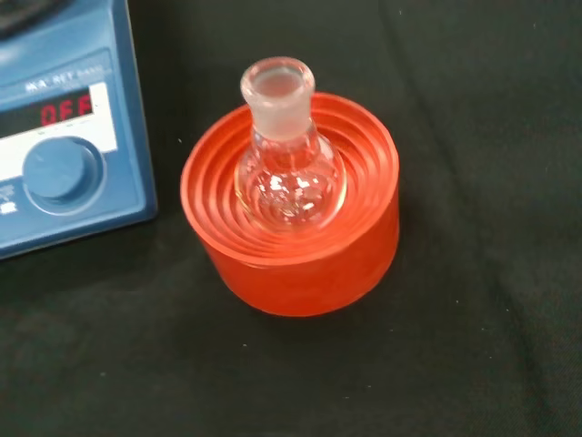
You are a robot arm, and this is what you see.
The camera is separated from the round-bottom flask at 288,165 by 23 centimetres.
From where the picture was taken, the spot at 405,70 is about 33 centimetres away.
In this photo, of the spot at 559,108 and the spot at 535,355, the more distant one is the spot at 559,108.
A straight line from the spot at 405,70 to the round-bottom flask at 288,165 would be 14 centimetres long.
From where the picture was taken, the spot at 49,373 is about 26 centimetres away.
